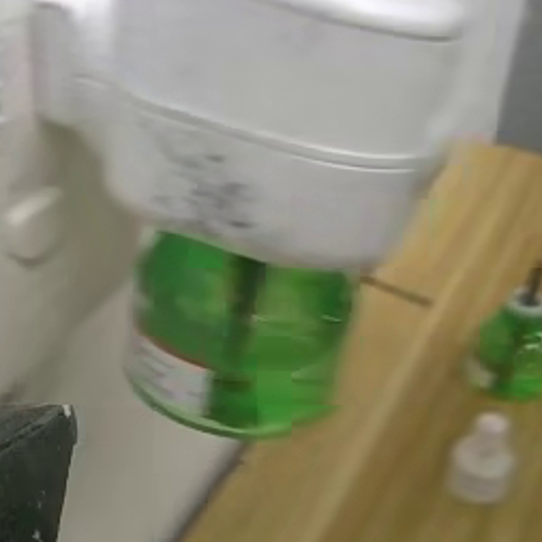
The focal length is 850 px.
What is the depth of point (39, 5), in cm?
16.6
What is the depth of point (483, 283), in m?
0.508
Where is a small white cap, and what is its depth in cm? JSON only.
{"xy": [485, 461], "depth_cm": 37.5}
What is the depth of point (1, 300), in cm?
18.7
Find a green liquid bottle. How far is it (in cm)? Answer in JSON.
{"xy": [513, 365], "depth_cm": 42.0}
